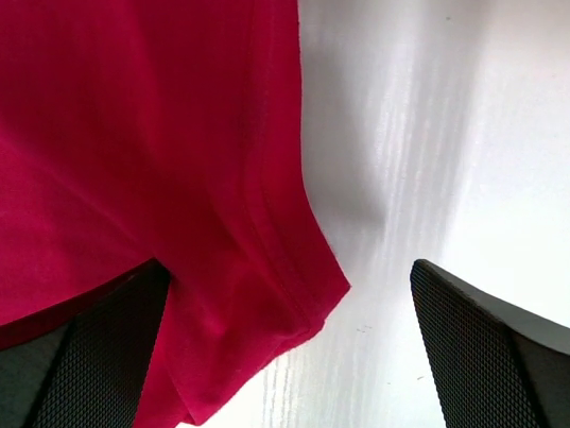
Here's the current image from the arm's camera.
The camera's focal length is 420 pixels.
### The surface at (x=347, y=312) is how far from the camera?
about 18.2cm

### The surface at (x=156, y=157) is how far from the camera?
about 13.1cm

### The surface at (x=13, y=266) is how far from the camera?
about 13.9cm

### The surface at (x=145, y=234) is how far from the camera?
about 13.9cm

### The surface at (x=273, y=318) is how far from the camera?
about 15.6cm

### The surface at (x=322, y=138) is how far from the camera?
about 14.4cm

